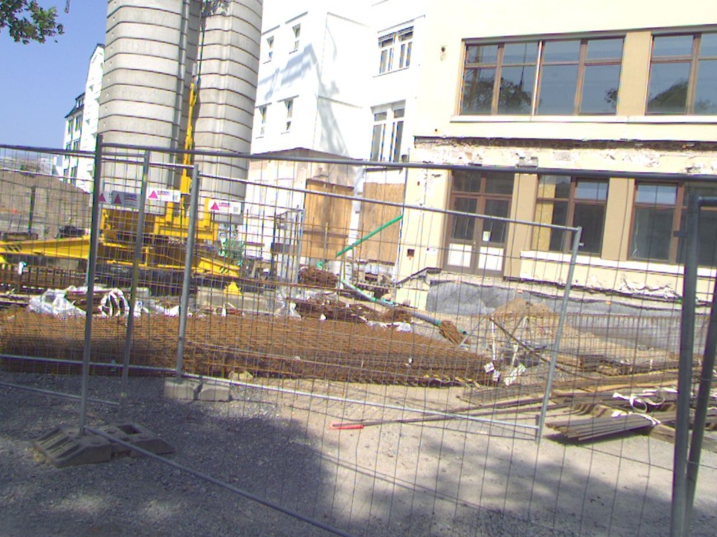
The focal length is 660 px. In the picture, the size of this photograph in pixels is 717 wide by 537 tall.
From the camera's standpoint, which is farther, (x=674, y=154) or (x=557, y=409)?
(x=674, y=154)

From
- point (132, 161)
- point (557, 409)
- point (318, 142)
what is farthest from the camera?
point (318, 142)

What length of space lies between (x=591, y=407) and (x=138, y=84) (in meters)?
9.29

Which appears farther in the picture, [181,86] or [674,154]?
[674,154]

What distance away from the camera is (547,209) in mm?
21724

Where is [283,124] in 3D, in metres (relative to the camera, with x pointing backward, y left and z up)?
(-35.82, 4.08, 7.55)

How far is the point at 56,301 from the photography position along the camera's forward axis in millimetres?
9221

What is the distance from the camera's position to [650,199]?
81.0 ft

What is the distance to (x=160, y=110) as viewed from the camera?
1209cm

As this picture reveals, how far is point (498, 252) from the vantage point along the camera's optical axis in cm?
2236

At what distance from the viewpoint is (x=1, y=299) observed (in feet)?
33.0

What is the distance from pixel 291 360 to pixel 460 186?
22.3 m

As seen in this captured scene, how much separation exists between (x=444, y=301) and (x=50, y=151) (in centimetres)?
1871

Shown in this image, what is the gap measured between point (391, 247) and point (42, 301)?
24392 millimetres

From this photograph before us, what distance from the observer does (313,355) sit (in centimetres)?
769

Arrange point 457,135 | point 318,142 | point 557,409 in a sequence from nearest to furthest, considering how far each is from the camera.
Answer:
point 557,409
point 457,135
point 318,142

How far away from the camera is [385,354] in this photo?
325 inches

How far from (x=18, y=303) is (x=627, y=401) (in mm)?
8372

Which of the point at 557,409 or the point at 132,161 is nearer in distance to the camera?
the point at 557,409

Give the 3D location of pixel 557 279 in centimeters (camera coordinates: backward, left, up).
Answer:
(-2114, -623, -33)

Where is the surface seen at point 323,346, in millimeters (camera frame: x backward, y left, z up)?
(-7919, 430, -898)

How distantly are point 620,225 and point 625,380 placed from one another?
11602 millimetres

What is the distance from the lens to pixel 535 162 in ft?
70.7
